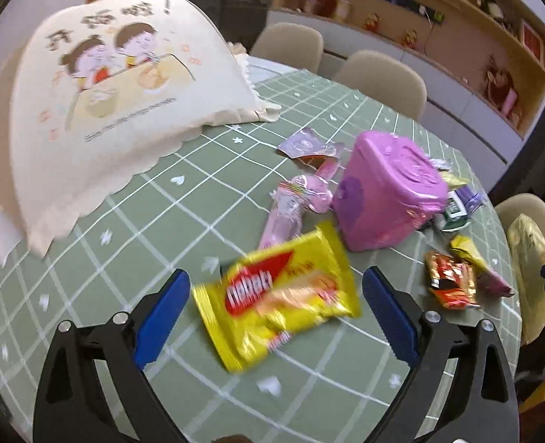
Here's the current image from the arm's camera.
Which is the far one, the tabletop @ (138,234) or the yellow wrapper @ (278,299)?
tabletop
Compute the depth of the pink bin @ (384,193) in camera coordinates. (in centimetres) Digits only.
14.7
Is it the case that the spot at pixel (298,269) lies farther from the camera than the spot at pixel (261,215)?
No
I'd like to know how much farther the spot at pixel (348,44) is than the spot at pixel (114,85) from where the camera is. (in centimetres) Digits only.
71.0
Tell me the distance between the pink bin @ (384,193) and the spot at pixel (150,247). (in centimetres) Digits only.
19.4
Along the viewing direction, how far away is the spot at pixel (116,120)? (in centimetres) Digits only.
18.6
